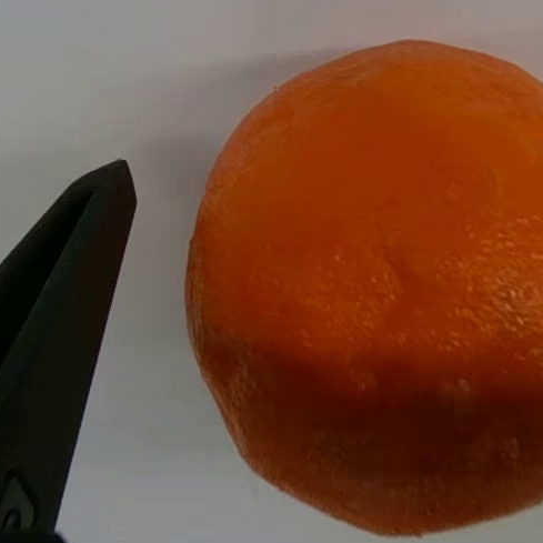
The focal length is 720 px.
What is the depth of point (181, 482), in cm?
18.2
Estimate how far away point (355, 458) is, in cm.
8.9
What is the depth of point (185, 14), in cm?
14.1
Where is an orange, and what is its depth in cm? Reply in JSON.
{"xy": [423, 272], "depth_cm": 8.3}
